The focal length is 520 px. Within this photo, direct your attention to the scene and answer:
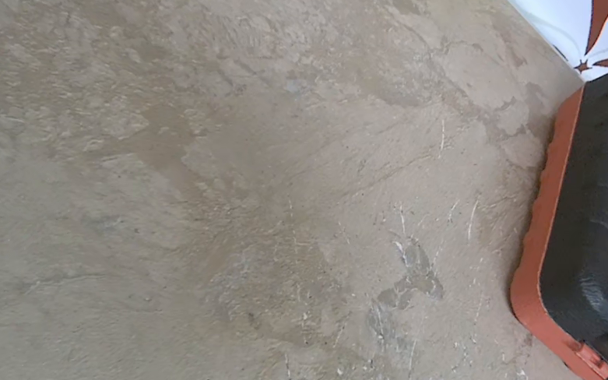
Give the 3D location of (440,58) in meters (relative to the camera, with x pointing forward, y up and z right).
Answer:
(0.344, 0.079, 0.091)

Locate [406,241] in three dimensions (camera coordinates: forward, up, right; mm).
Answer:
(275, -26, 56)

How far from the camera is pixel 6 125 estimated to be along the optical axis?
0.208m

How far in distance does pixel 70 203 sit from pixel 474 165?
0.743 ft

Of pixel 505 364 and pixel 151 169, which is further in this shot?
pixel 505 364

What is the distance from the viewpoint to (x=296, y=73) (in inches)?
11.08

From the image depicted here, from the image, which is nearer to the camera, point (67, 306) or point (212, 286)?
point (67, 306)

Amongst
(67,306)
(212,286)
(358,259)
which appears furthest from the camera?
(358,259)

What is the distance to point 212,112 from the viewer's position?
0.250 m

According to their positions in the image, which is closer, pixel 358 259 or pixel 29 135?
pixel 29 135

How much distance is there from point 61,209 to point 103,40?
0.245 feet

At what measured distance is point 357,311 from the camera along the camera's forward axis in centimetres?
24.5

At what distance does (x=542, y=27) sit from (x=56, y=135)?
403 mm

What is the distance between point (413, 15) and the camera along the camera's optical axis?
347 mm

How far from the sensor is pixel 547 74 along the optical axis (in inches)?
15.69

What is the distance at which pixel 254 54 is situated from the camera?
274 mm

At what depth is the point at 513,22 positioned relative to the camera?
1.319 ft

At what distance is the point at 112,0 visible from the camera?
249 mm

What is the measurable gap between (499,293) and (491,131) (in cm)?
10.6

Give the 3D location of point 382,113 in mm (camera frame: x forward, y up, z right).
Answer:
(300, 40, 46)

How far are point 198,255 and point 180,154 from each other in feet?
0.140

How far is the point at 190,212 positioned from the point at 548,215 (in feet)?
0.676

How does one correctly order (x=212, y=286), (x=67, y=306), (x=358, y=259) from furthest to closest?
(x=358, y=259), (x=212, y=286), (x=67, y=306)
